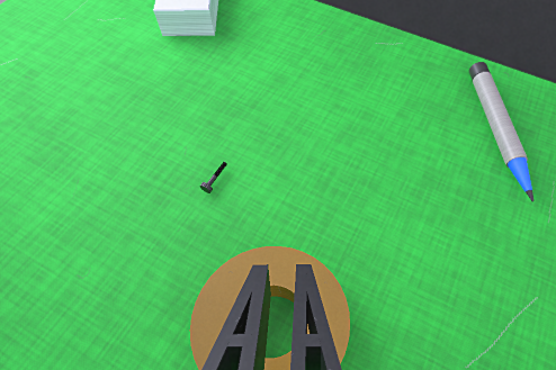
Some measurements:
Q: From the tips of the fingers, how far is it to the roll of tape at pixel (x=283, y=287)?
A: Approximately 65mm.
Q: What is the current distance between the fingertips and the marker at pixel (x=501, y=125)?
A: About 192mm straight-line.
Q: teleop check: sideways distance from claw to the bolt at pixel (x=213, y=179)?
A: Probably 49mm left.
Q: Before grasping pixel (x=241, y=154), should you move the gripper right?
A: No
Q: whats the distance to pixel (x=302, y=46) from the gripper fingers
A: 221mm, roughly.
